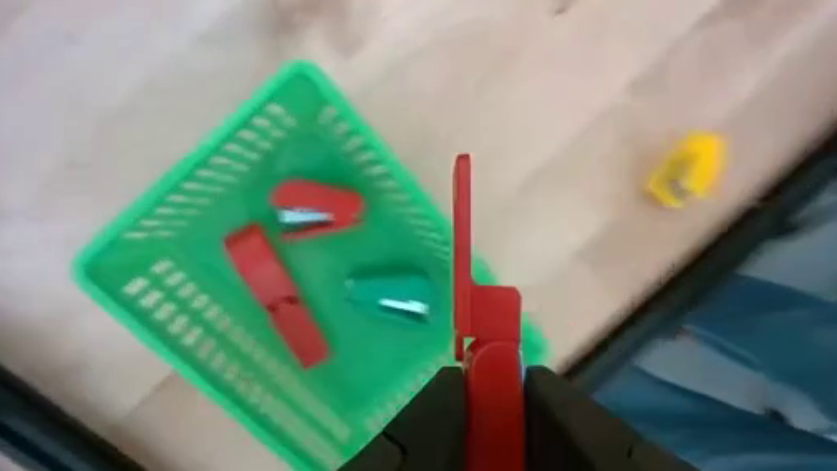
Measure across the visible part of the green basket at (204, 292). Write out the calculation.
True span ≈ 11.8 cm
Edges: (189, 378), (411, 174)
Span in the image = √((411 − 189)² + (378 − 174)²) = 301 px
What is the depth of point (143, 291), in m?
0.212
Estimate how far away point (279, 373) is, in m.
0.260
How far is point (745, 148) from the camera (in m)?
0.292
